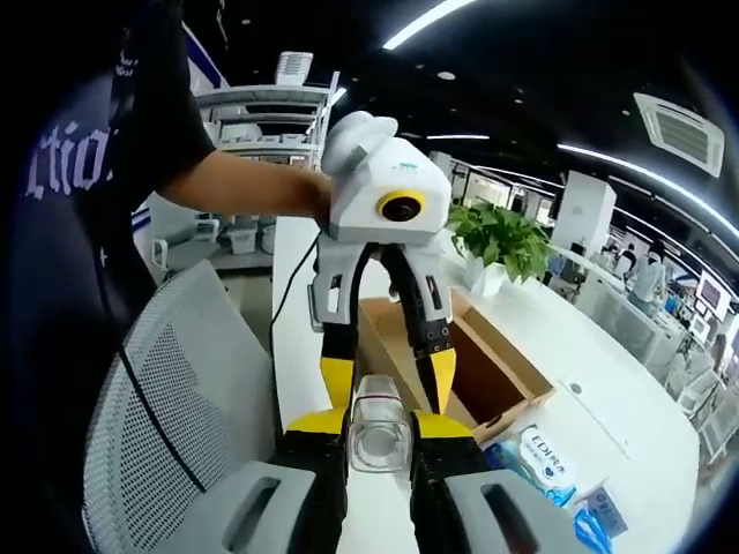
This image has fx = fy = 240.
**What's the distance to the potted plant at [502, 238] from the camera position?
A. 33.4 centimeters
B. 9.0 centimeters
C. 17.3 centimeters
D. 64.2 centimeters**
D

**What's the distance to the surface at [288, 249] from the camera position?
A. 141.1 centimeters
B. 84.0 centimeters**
B

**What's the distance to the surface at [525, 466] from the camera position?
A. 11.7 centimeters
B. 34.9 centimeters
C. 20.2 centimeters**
C

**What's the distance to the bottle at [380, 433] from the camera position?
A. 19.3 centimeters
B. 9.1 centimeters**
B

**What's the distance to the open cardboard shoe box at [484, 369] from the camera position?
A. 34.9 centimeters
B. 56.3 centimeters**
A

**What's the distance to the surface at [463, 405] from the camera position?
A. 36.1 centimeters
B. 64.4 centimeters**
A

